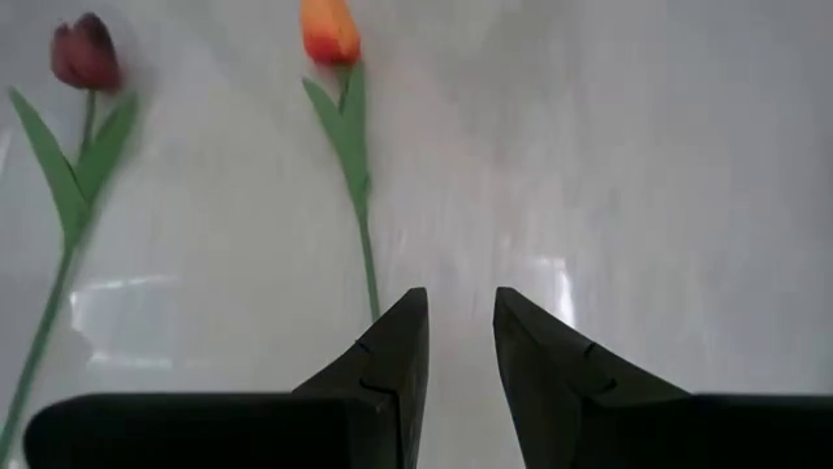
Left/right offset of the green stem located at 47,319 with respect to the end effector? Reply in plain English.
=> Close to 0.25m left.
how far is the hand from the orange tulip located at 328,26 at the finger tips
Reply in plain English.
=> It's 0.23m.
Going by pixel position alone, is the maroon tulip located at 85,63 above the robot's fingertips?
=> Yes.
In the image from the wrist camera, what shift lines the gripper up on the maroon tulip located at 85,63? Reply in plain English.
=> About 0.24m left and 0.07m up.
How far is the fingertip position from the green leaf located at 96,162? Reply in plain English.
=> The green leaf located at 96,162 is 0.31m away.
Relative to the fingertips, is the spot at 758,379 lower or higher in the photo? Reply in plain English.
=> The spot at 758,379 is lower in the photo.
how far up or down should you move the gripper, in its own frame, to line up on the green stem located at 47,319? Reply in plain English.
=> 0.09m down in the wrist view.
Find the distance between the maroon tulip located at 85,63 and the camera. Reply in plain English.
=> About 0.28m from the camera.
